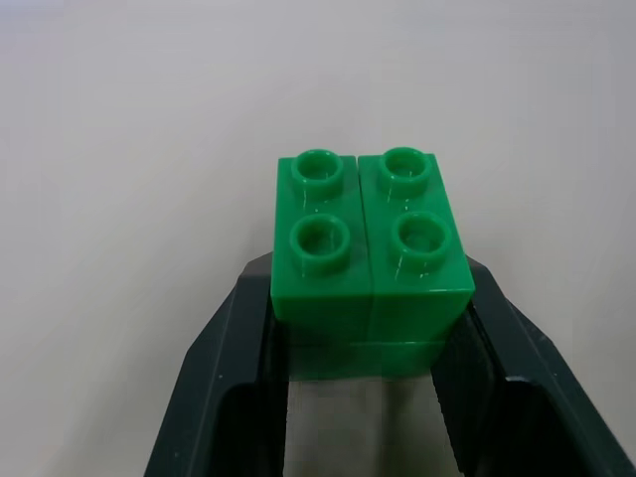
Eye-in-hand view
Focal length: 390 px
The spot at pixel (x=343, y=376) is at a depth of 4 inches.
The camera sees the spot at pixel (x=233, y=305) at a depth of 3 inches.
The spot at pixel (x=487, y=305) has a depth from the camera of 3 inches.
